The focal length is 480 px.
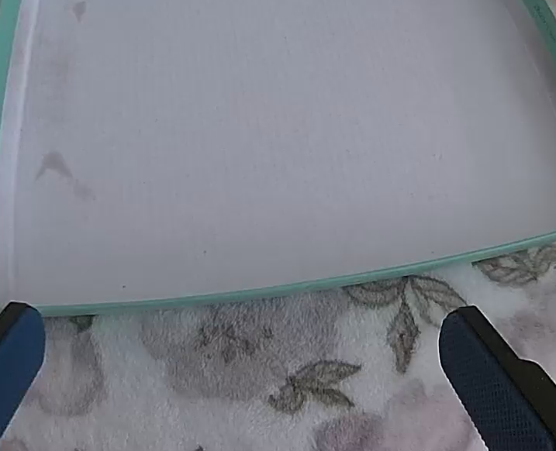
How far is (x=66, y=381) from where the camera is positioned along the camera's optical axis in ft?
0.56

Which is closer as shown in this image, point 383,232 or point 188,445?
point 188,445

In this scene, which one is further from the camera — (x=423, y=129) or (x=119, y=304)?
(x=423, y=129)

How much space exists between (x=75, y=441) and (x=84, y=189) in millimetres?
106

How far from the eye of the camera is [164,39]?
21.9cm

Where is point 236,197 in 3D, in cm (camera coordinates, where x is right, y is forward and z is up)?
(-1.7, 19.7, 1.1)

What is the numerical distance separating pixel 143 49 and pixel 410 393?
0.20m

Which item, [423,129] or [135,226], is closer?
[135,226]

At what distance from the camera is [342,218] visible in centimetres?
19.8

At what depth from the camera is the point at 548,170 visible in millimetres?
212

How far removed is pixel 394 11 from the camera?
0.770ft

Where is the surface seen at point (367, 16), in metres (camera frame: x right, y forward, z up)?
(0.049, 0.231, 0.108)

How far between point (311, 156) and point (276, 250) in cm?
4.4

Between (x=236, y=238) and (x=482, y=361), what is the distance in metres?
0.12

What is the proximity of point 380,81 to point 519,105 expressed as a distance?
3.09 inches

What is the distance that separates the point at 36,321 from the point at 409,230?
0.15m

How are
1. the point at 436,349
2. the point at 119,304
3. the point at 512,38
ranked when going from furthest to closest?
the point at 512,38, the point at 436,349, the point at 119,304

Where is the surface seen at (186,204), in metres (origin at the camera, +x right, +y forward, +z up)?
(-0.038, 0.194, 0.009)

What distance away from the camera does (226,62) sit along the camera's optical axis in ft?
0.71

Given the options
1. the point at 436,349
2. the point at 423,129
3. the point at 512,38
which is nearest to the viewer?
the point at 436,349

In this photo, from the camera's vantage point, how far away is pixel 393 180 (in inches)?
8.04

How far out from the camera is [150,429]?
0.17 metres

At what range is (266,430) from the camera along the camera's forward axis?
0.17 meters
